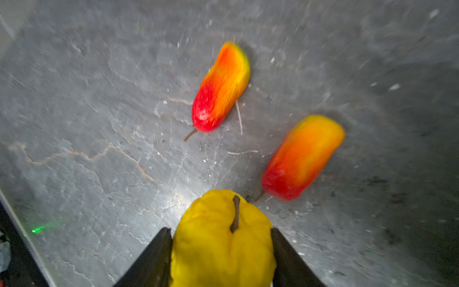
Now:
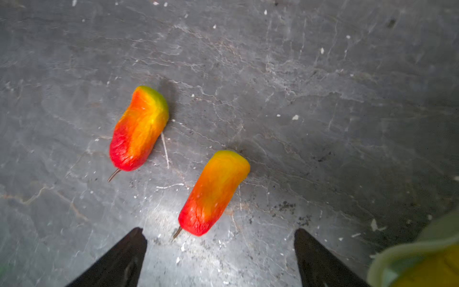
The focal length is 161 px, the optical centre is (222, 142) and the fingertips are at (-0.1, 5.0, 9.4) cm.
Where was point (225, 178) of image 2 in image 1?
[323, 142]
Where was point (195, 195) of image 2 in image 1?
[287, 158]
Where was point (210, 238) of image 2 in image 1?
[286, 208]
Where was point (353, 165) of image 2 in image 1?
out of view
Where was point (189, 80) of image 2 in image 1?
[269, 44]
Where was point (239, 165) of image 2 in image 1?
[336, 130]
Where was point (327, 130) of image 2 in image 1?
[433, 102]
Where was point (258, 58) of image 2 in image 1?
[352, 21]
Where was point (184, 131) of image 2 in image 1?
[261, 96]
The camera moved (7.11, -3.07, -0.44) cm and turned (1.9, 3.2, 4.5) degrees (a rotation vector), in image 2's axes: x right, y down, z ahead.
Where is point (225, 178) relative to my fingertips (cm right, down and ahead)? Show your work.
Match in image 1: (323, 142)
Lens distortion: small
Corrected for the turn = (323, 142) rotated by (-1.9, -3.2, -4.5) degrees = (311, 140)
Parallax in x = 311 - 225 = 86 px
Pixels from centre = 311 - 222 = 89 px
Depth = (focal length * move right - pixels from centre * move ahead) / parallax = (161 * 7.11 - 89 * (-0.44)) / 86 = (1144.71 - (-39.16)) / 86 = 1183.87 / 86 = 13.8 cm
Right of the camera: about 0.3 cm
Down from the camera: about 2.9 cm
From the fingertips = (right, down, depth) - fingertips = (0.3, 2.9, 13.8) - (-0.1, 5.0, 9.4) = (0.4, -2.1, 4.4) cm
Between the fingers? no
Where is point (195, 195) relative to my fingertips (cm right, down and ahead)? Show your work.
Match in image 1: (287, 158)
Lens distortion: small
Corrected for the turn = (287, 158) rotated by (-1.9, -3.2, -4.5) degrees = (278, 158)
Parallax in x = 278 - 195 = 83 px
Pixels from centre = 278 - 222 = 56 px
Depth = (focal length * move right - pixels from centre * move ahead) / parallax = (161 * 7.11 - 56 * (-0.44)) / 83 = (1144.71 - (-24.64)) / 83 = 1169.35 / 83 = 14.1 cm
Right of the camera: about -2.3 cm
Down from the camera: about 4.3 cm
From the fingertips = (right, down, depth) - fingertips = (-2.3, 4.3, 14.1) - (-0.1, 5.0, 9.4) = (-2.2, -0.7, 4.7) cm
Between the fingers? no
